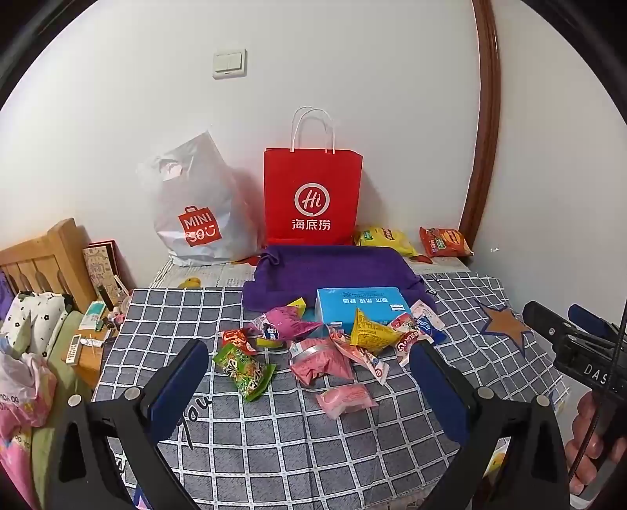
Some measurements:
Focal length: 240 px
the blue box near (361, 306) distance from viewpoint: 38 cm.
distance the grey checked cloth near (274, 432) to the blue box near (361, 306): 23 cm.
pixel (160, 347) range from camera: 34 cm.
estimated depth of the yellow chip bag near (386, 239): 66 cm.
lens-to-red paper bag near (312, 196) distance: 56 cm.
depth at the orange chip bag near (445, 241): 69 cm.
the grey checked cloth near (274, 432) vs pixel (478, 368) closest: The grey checked cloth near (274, 432).
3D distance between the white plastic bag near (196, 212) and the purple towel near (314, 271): 31 cm.
